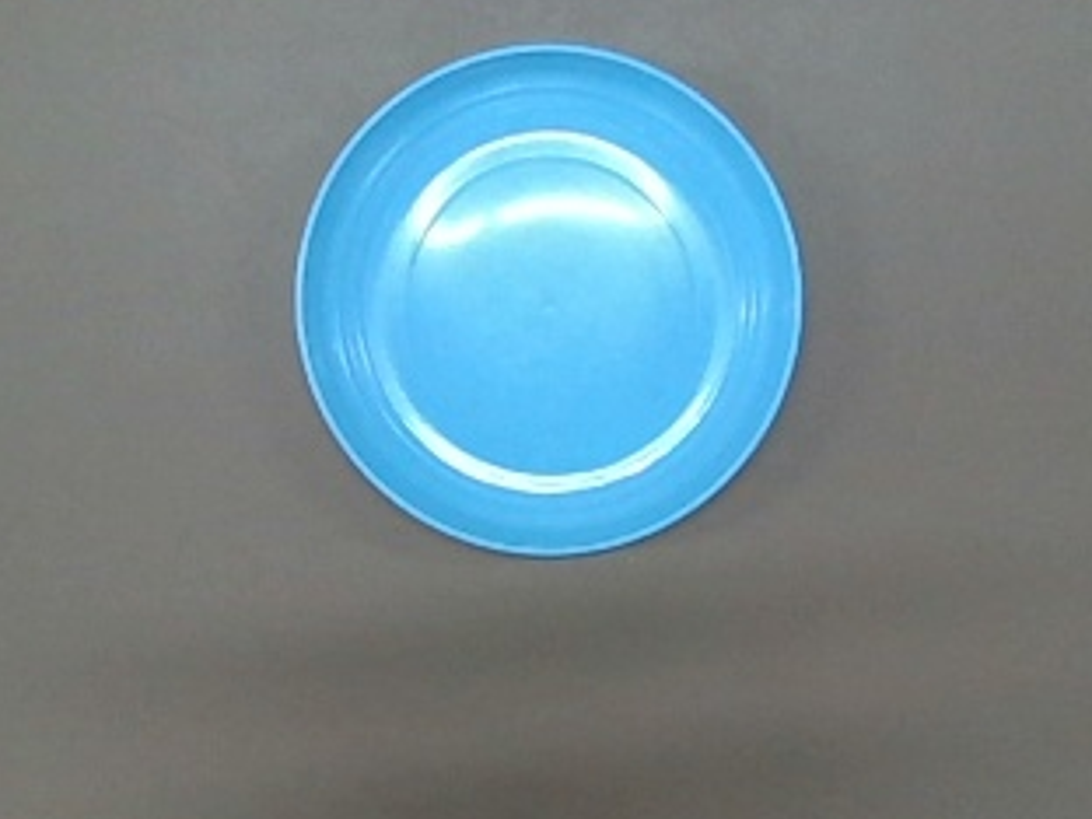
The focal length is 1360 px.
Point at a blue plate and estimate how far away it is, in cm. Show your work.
Location: (551, 288)
Edges: (549, 47), (549, 554)
Apparent size = 554 - 47 = 507 px
True size ≈ 19.8 cm
Distance = focal length * true size / apparent size = 1360 * 19.8 / 507 = 53.1 cm
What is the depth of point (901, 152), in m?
0.542
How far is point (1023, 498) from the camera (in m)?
0.563
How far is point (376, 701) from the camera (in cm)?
57.6
